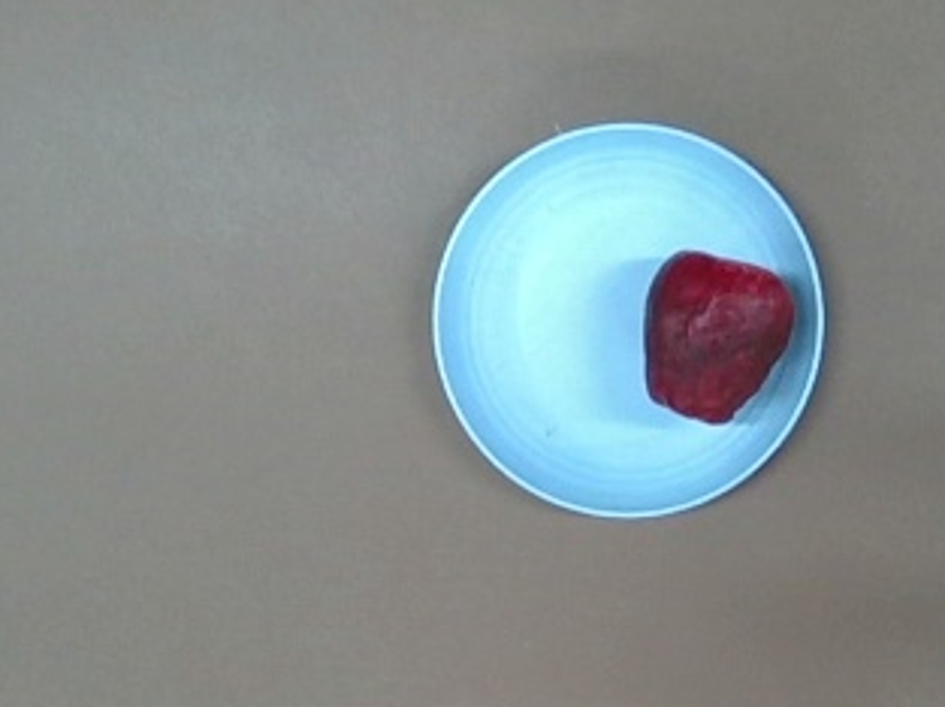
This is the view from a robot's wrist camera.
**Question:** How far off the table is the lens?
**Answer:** 24.8 inches

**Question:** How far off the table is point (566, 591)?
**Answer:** 0.0 inches

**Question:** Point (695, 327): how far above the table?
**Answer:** 2.1 inches

